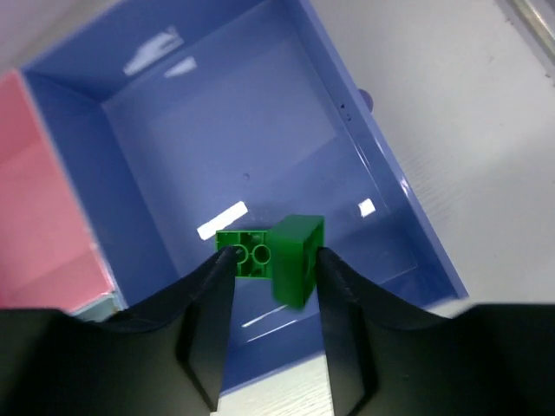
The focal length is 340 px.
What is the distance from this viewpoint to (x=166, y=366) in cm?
6.1

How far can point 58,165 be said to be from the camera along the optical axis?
0.649 ft

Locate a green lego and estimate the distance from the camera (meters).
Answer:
(295, 251), 0.139 meters

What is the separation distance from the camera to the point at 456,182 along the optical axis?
224 mm

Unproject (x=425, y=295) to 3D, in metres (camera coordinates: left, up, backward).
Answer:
(-0.078, -0.046, -0.176)

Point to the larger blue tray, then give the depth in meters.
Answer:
(218, 113), 0.255 meters

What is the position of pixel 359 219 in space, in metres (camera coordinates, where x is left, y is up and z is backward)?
(-0.058, -0.009, -0.234)

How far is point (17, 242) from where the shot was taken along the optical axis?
0.953 ft

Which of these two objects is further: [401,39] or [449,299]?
[401,39]

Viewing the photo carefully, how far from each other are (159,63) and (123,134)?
0.062 metres

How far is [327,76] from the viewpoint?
0.209 metres

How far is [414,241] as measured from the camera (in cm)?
19.9

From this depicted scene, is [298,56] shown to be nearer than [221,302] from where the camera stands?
No

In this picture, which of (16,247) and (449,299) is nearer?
(449,299)

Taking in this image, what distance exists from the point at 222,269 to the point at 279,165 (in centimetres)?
14.0

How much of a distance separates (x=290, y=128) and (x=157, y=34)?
11.2 centimetres

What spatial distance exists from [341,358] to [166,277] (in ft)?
0.580

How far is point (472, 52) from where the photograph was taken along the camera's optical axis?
22.3cm

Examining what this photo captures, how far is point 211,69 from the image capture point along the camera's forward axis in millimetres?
256
